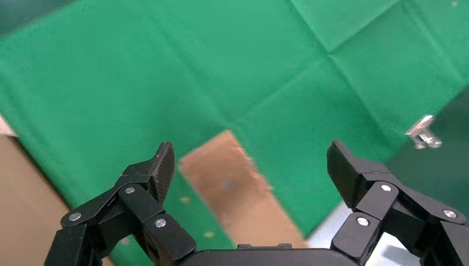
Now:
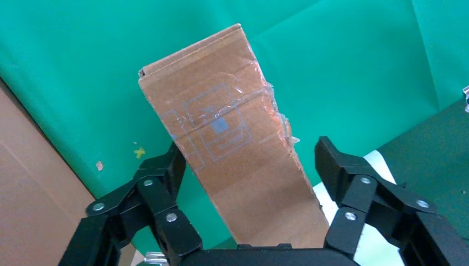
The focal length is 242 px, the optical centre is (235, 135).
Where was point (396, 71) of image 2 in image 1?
[351, 128]
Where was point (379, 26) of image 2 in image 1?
[329, 98]
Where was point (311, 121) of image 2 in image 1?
[293, 176]
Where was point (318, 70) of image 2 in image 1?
[290, 135]
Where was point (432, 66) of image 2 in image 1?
[378, 120]
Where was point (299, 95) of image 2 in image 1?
[279, 156]
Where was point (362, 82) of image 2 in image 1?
[327, 140]
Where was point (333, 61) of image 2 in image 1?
[301, 127]
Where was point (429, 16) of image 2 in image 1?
[363, 86]
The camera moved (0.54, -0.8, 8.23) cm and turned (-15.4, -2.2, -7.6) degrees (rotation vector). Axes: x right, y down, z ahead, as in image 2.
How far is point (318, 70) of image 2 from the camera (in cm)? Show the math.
Same point in image 1: (290, 135)
Lens distortion: small
With the camera's turn undone = (290, 135) rotated by (15.4, 2.2, 7.6) degrees = (306, 77)
Parallax in x = 306 - 318 = -12 px
Pixels from centre = 306 - 235 = 71 px
Depth = (focal length · move right - pixels from centre · move ahead) / parallax = (242 · 0.54 - 71 · 8.23) / (-12) = (130.68 - 584.33) / (-12) = -453.65 / (-12) = 37.8 cm
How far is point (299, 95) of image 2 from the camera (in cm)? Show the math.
Same point in image 1: (279, 156)
Lens distortion: small
With the camera's turn undone = (279, 156) rotated by (15.4, 2.2, 7.6) degrees = (290, 97)
Parallax in x = 290 - 299 = -9 px, too small to triangulate
Depth ≈ 37.7 cm
